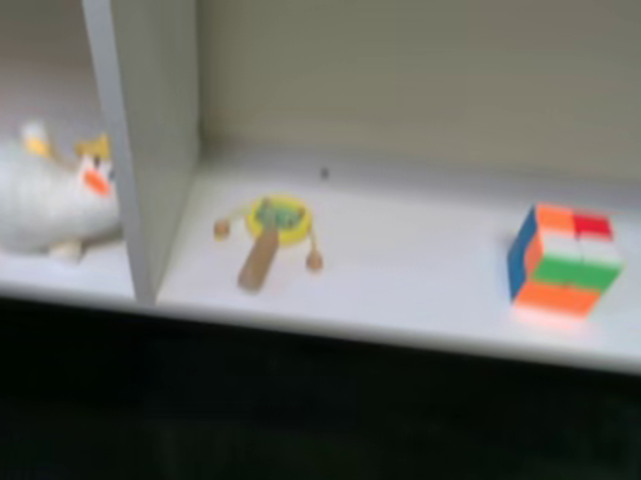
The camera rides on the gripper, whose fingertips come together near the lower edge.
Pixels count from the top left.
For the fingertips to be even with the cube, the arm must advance 10 inches.
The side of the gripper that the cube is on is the right.
